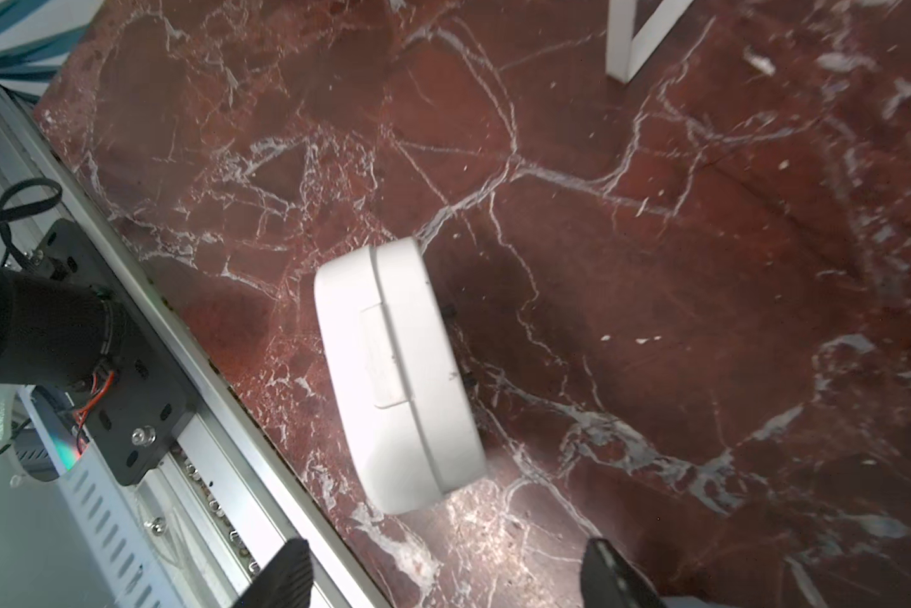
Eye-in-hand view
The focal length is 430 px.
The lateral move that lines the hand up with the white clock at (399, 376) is 0.6 in left.
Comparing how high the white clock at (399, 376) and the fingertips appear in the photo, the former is higher.
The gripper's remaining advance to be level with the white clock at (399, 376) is 1.8 in.
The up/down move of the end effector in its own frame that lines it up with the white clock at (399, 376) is 0.6 in up.
